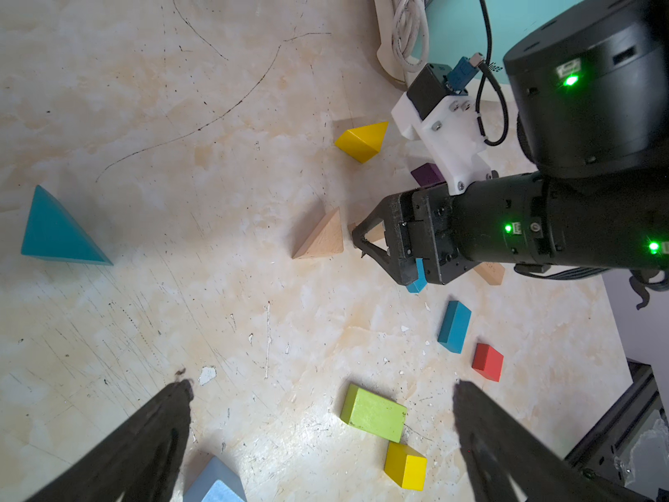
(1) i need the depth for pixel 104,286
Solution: 18.8 centimeters
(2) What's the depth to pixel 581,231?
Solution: 15.7 centimeters
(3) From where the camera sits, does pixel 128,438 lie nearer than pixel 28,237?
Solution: yes
